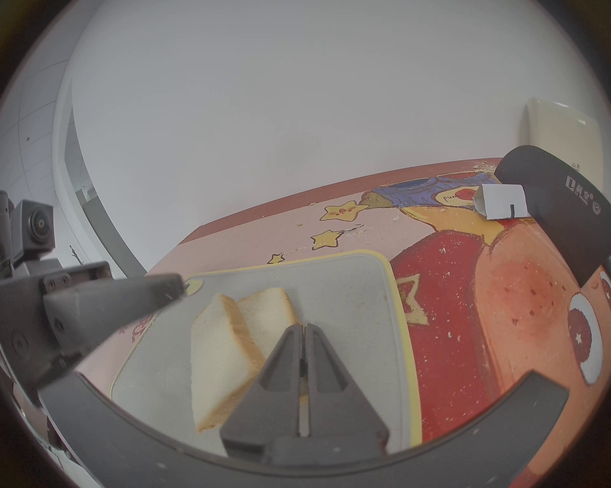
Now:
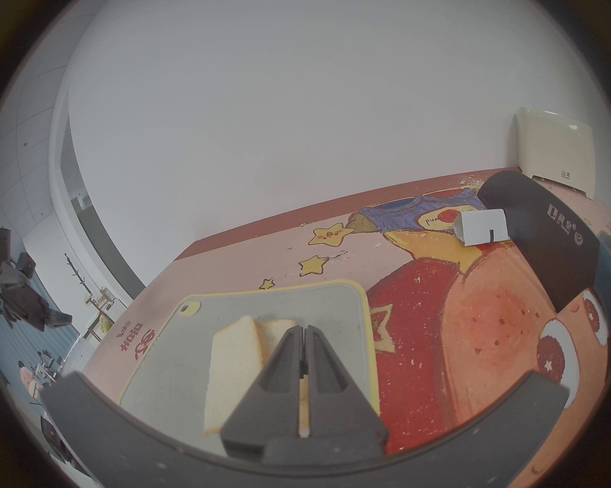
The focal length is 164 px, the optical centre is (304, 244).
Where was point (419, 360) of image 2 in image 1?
[456, 332]
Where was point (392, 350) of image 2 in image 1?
[425, 322]
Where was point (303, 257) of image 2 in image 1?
[314, 232]
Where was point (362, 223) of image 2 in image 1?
[377, 200]
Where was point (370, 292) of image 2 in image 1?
[393, 262]
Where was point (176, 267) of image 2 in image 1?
[180, 251]
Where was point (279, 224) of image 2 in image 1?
[288, 204]
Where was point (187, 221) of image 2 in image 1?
[192, 205]
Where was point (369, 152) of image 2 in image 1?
[382, 132]
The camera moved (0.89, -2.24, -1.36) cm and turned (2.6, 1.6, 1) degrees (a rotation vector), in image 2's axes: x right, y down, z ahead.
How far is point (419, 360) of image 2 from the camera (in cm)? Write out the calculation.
Match in image 1: (456, 332)
Lens distortion: too large to triangulate
Depth by eye: about 7.2 cm
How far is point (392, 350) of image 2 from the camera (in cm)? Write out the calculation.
Match in image 1: (425, 322)
Lens distortion: too large to triangulate
Depth by eye: about 8.4 cm
